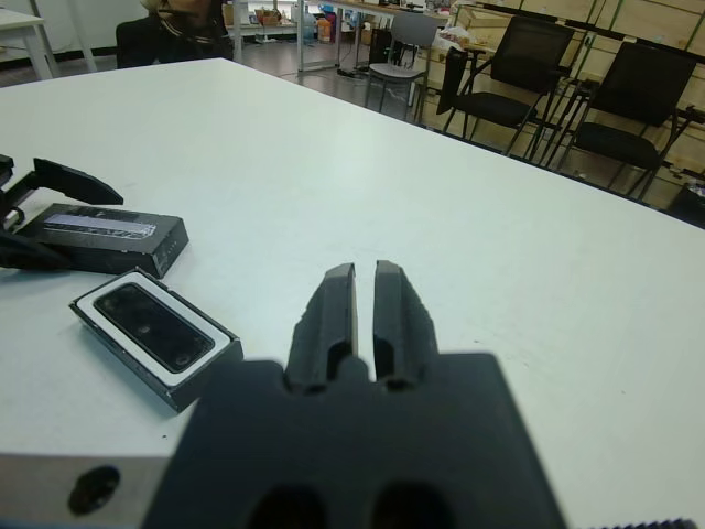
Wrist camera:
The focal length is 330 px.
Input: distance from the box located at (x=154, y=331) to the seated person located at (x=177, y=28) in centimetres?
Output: That's roughly 230.0 centimeters.
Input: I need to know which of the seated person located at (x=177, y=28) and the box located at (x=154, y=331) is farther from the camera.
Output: I'd go with the seated person.
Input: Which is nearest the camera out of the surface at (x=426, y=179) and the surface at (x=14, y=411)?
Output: the surface at (x=14, y=411)
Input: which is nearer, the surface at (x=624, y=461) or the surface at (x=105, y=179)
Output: The surface at (x=624, y=461) is the nearer one.
